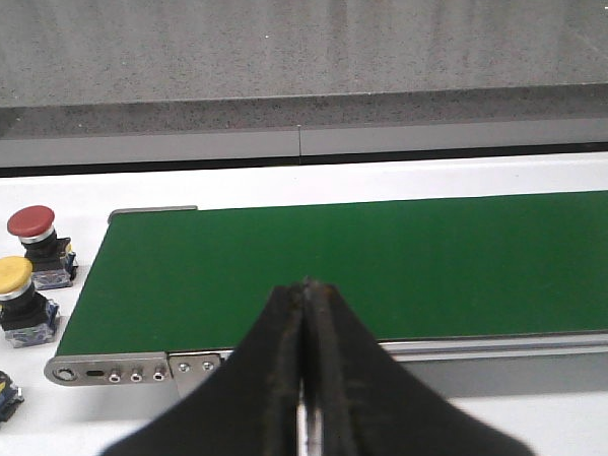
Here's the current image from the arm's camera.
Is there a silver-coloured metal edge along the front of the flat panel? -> Yes, a silver-coloured metal edge runs along the front of the panel.
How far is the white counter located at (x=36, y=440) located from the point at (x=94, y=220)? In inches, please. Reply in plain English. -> The real-world distance between the white counter located at (x=36, y=440) and the point at (x=94, y=220) is approximately 9.6 in.
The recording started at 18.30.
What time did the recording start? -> 18.30
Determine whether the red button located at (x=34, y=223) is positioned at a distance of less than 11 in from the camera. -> nope
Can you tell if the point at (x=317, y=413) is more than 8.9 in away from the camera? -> nope
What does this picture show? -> A long green panel in a metal frame sits on a white surface, with a few small dark objects with coloured tops on the left and a blurry dark shape in front.
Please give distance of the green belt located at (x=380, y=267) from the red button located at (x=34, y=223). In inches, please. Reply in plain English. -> The estimated distance from the red button located at (x=34, y=223) to the green belt located at (x=380, y=267) is 11.6 in.
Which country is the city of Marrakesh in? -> Morocco
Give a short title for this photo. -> Green panel on a white surface
